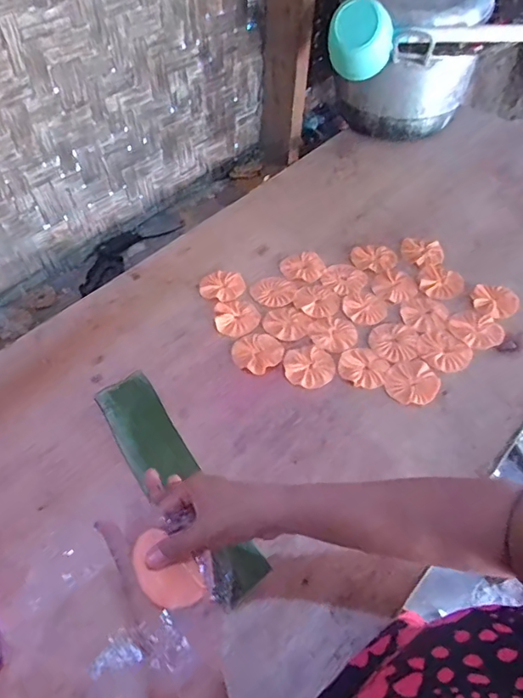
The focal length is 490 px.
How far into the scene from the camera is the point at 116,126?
91.3 cm

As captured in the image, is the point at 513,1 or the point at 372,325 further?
the point at 513,1

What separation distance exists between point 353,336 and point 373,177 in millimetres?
418

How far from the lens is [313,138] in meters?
1.305

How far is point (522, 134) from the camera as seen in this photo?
106.3 cm

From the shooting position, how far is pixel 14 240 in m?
0.880

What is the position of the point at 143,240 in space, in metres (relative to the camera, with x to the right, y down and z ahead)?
(-0.248, -0.227, 1.034)

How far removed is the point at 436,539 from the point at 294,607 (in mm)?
196

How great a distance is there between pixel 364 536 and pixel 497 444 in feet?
1.061

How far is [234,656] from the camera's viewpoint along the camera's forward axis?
1.605ft

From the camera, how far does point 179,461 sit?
643 millimetres

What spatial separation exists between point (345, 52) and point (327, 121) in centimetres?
47.5

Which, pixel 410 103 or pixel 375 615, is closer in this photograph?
pixel 375 615

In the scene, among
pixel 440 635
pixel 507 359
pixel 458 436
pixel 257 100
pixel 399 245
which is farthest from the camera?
pixel 257 100

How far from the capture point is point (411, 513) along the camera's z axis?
1.389 ft

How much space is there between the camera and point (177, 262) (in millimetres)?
892

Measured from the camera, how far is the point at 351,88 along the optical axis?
41.68 inches

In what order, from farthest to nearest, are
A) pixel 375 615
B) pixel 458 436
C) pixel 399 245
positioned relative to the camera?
1. pixel 399 245
2. pixel 458 436
3. pixel 375 615

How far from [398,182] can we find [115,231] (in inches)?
23.20

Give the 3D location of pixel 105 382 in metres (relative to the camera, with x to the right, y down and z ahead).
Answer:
(-0.227, 0.049, 0.719)

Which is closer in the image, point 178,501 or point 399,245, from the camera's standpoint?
point 178,501

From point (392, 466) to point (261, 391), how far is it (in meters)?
0.206

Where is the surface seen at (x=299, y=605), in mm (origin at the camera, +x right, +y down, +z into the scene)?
(41, 278, 535)
